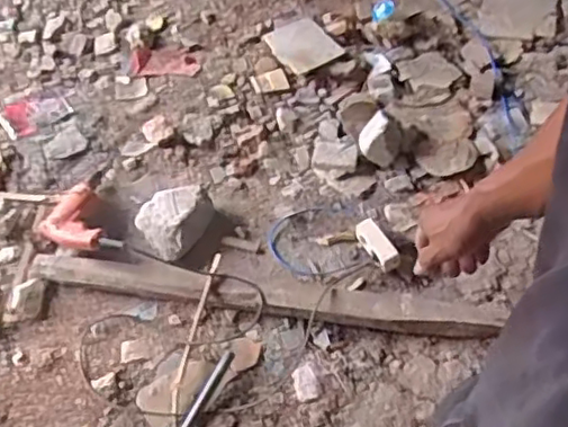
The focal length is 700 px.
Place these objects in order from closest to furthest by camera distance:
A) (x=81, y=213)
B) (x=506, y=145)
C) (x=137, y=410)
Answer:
(x=137, y=410), (x=81, y=213), (x=506, y=145)

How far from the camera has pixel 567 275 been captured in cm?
34.3

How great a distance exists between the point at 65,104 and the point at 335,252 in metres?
0.77

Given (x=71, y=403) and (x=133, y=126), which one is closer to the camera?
(x=71, y=403)

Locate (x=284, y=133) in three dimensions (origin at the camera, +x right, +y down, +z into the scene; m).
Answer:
(0.000, -0.195, 1.720)

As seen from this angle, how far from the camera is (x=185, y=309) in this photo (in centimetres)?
144.9

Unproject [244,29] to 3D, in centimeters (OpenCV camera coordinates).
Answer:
(-10.5, -49.0, 188.6)

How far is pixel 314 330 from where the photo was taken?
4.638 feet

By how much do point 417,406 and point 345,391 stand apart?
0.14 m

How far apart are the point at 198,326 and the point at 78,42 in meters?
0.88

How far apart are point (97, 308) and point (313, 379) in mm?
466

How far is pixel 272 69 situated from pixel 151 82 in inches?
12.19

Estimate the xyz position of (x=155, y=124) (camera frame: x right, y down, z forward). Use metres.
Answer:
(-0.309, -0.214, 1.703)

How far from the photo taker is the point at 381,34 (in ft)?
6.16

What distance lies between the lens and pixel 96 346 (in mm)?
1413

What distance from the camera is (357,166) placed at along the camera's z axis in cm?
166.5

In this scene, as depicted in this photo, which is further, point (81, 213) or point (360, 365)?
point (81, 213)

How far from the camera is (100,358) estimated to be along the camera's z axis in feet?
4.59

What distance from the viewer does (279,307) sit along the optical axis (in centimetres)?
142.2

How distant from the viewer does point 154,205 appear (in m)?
1.54

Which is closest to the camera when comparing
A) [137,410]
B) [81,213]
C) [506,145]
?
[137,410]

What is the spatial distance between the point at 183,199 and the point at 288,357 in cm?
41.1

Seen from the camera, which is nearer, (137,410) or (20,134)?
(137,410)
